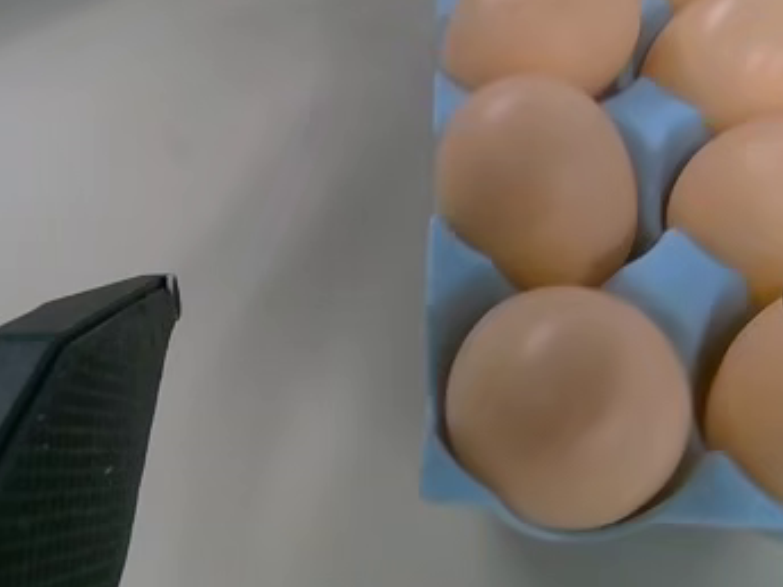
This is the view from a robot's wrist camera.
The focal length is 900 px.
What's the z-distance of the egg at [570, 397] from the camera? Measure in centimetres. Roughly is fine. It's 14 centimetres away.
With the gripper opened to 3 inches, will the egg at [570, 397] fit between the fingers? yes
